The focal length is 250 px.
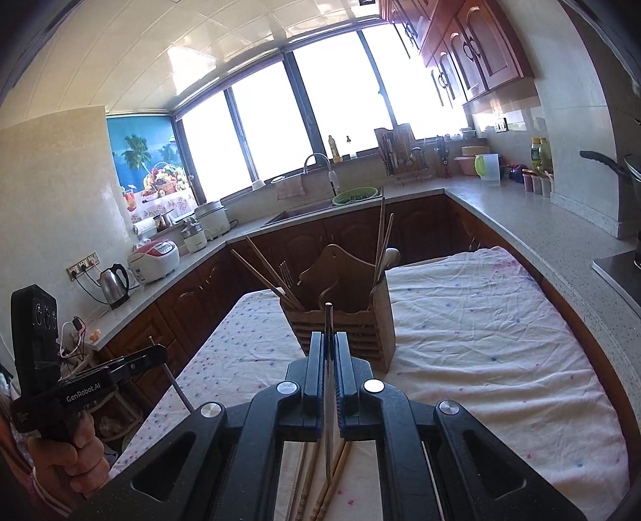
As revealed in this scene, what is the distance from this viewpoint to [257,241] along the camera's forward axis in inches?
61.24

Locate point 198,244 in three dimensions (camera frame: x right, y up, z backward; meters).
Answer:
(-0.919, 0.223, -1.607)

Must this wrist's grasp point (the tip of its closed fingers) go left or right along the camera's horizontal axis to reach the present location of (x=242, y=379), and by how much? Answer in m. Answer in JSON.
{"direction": "left", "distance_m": 0.157}

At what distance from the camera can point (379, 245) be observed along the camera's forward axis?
12.16 inches

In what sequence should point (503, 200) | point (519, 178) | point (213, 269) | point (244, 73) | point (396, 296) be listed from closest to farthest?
1. point (396, 296)
2. point (503, 200)
3. point (519, 178)
4. point (213, 269)
5. point (244, 73)

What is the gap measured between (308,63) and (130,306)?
222.6 cm

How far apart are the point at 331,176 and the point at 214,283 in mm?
1081

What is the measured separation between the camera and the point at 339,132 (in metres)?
1.79

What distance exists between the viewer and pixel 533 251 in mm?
389

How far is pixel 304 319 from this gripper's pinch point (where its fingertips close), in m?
0.23

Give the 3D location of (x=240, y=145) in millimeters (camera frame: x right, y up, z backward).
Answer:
(-792, 1209, -1984)

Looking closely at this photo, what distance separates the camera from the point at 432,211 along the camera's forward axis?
4.048ft

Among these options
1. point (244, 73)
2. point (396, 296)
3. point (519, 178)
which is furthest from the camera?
point (244, 73)

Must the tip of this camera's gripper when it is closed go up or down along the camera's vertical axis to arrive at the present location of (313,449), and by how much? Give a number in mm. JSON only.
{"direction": "down", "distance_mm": 185}

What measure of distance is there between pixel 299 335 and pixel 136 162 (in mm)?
2203

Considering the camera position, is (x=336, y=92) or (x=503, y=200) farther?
(x=336, y=92)

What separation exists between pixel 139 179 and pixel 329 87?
1.78m

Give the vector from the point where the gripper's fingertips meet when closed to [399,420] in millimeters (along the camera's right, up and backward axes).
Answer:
(19, -3, 72)

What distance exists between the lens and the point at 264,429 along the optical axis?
0.180ft

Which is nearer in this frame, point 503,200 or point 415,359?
point 415,359

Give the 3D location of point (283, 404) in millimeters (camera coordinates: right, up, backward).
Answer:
(-13, -40, -68)

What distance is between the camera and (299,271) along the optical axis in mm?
1593

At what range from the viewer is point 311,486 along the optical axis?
0.685ft

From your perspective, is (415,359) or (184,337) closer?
(415,359)

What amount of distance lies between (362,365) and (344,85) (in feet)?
7.20

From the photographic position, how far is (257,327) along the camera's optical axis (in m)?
0.58

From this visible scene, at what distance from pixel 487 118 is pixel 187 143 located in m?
2.75
